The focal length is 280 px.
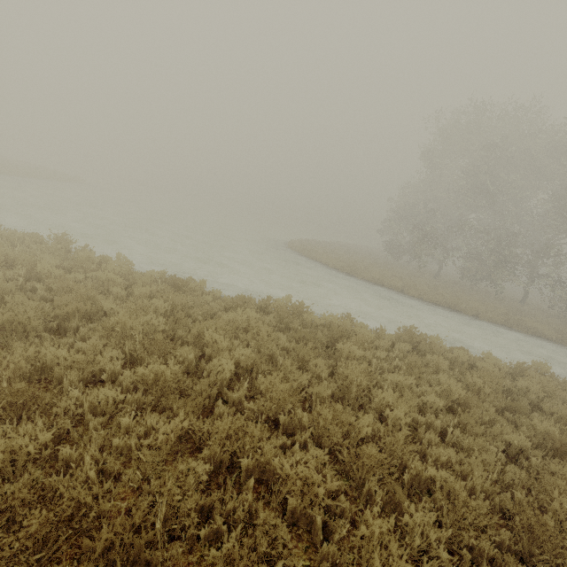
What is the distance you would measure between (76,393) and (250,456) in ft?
8.34

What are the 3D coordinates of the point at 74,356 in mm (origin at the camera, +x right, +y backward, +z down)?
(-3194, -4340, 1119)

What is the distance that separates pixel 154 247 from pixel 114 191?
1137 inches

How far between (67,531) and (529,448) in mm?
6953

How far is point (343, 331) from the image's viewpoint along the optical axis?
841cm

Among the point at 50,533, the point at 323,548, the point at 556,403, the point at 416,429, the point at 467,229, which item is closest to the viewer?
the point at 50,533

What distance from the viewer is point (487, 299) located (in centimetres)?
2384

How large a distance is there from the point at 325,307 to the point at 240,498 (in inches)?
369

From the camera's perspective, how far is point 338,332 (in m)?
7.77

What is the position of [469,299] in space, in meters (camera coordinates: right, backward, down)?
(12.74, -19.45, 1.12)

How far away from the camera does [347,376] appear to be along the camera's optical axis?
5.89m

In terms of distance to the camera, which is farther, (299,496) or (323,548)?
(299,496)

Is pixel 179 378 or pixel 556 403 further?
pixel 556 403

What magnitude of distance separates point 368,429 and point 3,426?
15.2 feet

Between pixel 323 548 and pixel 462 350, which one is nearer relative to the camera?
pixel 323 548

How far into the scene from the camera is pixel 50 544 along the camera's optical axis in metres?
2.32

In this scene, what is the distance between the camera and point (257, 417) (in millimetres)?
4629

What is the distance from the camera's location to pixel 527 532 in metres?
3.41

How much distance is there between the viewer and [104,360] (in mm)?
4594

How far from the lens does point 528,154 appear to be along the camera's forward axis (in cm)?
2266

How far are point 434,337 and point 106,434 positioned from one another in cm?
903

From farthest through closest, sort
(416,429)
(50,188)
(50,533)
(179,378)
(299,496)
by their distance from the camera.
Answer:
(50,188) > (416,429) > (179,378) > (299,496) > (50,533)
